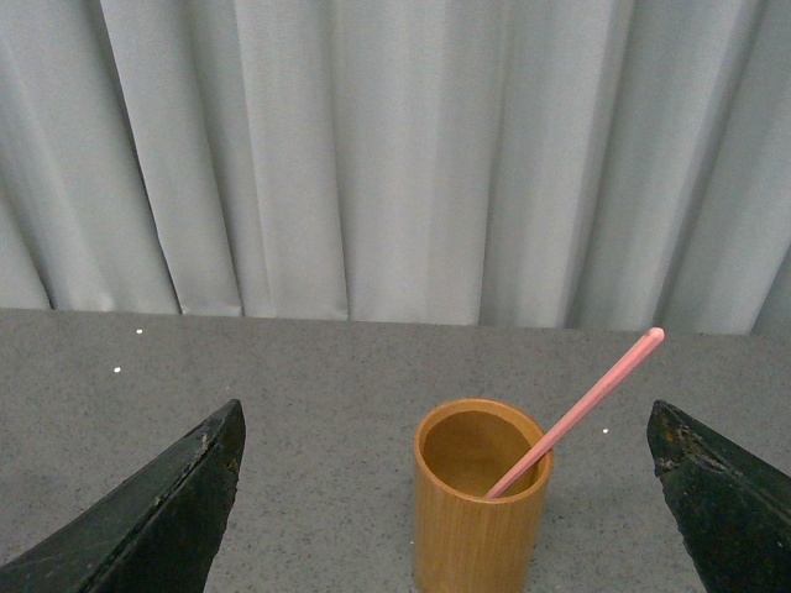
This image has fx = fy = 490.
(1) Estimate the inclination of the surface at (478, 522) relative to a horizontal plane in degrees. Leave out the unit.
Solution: 87
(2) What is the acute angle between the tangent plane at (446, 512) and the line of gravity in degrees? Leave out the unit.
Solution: 2
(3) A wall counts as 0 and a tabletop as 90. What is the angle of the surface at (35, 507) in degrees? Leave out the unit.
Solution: 90
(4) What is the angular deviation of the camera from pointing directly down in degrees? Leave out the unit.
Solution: 59
